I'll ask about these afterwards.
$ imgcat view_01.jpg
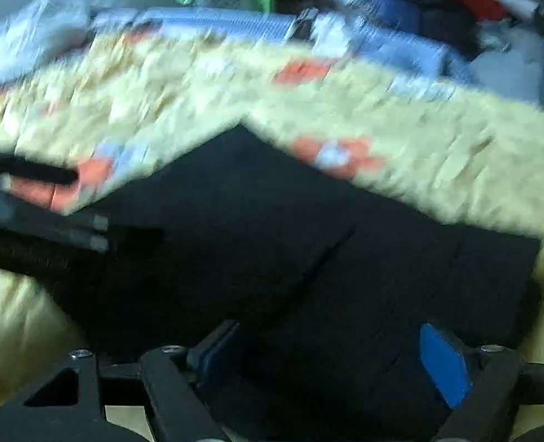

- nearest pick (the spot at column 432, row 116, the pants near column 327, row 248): The pants near column 327, row 248.
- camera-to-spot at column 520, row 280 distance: 0.179 metres.
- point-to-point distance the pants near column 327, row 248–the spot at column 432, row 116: 0.342 metres.
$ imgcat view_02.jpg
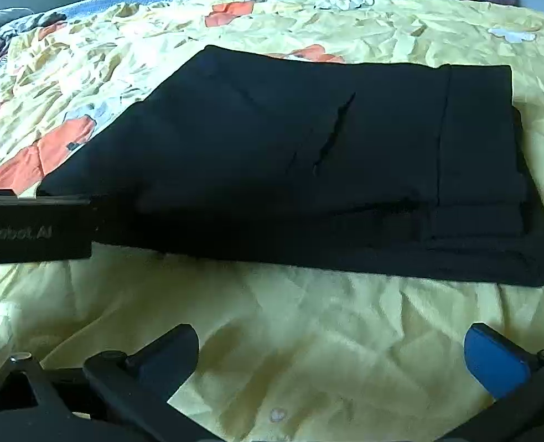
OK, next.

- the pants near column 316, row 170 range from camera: 0.201 metres.
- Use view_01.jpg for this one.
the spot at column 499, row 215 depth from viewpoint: 0.293 metres.
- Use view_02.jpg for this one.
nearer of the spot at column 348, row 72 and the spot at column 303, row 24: The spot at column 348, row 72.
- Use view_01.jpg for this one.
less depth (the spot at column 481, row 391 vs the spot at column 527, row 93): The spot at column 481, row 391.
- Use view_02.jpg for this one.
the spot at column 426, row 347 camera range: 0.146 metres.
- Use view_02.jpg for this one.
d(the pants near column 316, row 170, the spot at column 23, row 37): 1.017 metres.
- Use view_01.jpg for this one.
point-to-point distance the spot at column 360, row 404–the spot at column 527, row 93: 1.855 metres.
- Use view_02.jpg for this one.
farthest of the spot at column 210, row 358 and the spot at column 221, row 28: The spot at column 221, row 28.
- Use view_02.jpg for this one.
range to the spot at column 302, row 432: 0.130 metres.
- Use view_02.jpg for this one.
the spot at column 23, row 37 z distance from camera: 0.839 metres.
